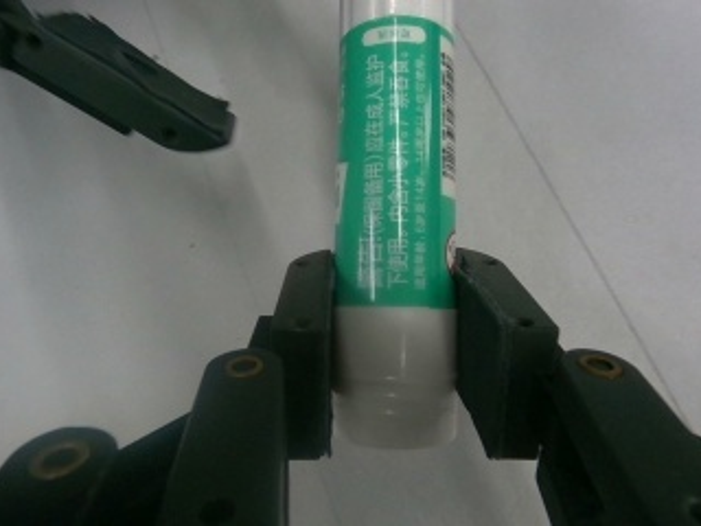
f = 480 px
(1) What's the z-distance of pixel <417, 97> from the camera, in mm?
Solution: Roughly 77 millimetres
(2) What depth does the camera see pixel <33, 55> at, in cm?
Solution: Roughly 8.3 centimetres
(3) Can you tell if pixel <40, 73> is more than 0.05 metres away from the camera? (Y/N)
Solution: Y
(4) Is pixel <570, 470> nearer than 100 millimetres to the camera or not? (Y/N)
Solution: Y
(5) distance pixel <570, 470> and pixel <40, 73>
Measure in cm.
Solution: Roughly 10.9 centimetres
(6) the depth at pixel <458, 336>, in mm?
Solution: Roughly 81 millimetres
